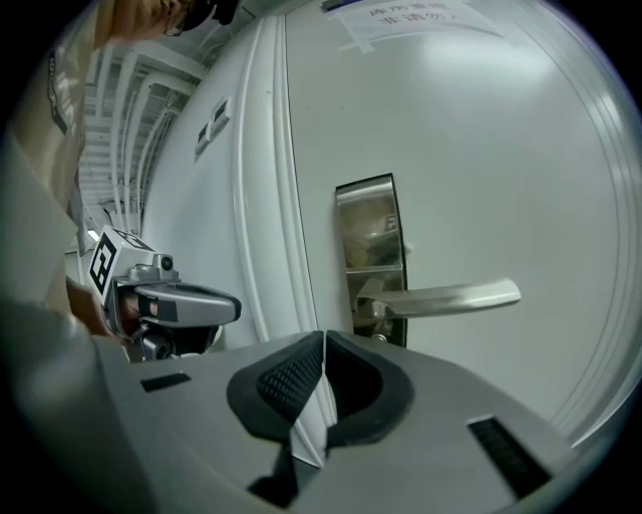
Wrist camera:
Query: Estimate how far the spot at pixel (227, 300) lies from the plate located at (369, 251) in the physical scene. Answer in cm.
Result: Around 15.3 cm, point to point.
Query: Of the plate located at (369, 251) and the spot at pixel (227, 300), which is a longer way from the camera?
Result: Probably the plate located at (369, 251).
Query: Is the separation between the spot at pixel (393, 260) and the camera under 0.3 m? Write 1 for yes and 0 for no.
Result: 1
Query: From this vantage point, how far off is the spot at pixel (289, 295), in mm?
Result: 228 mm from the camera.
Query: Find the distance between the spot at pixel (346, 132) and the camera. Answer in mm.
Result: Approximately 164 mm.
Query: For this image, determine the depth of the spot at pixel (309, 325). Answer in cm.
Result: Close to 22.5 cm.
